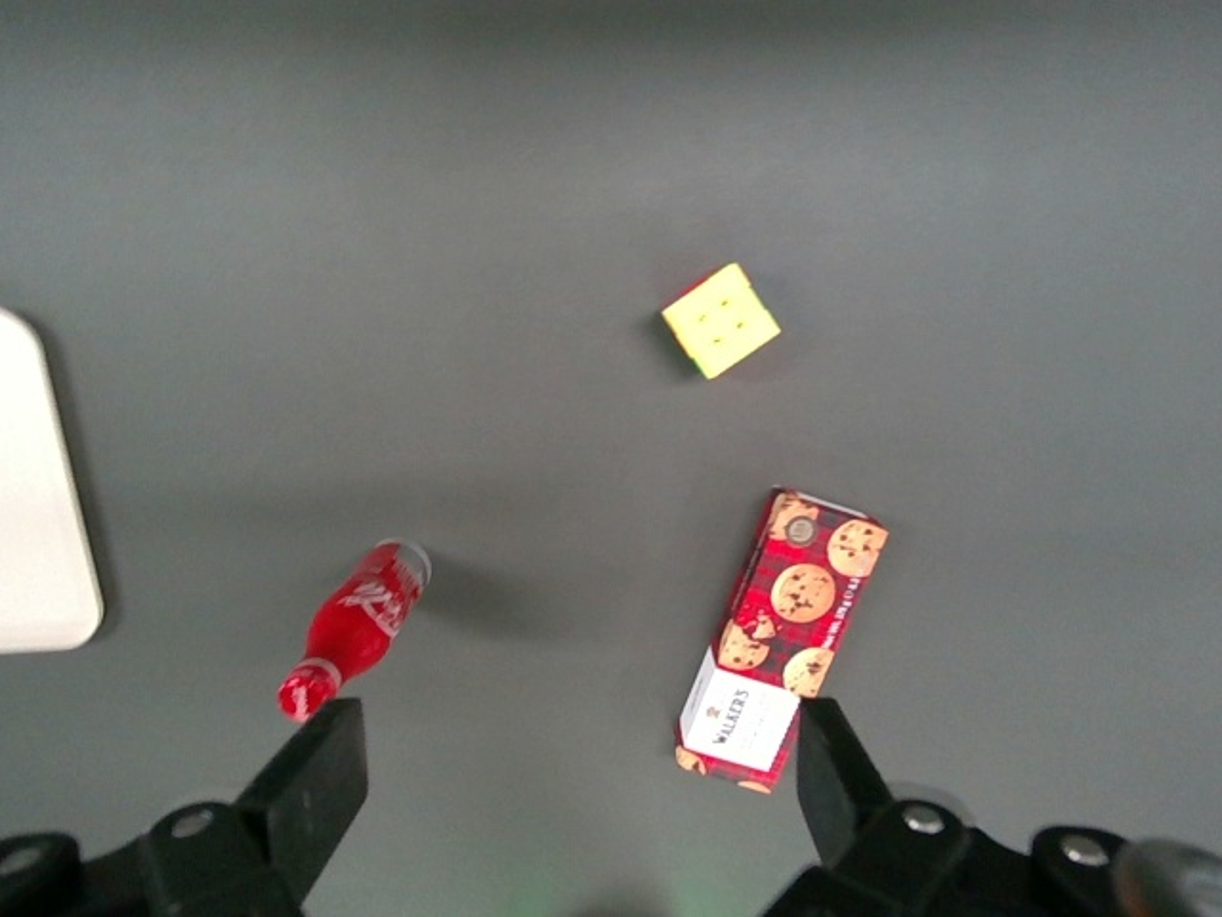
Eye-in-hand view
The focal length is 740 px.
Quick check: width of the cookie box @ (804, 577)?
About 8.9 cm.

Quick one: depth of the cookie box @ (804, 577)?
About 55.3 cm.

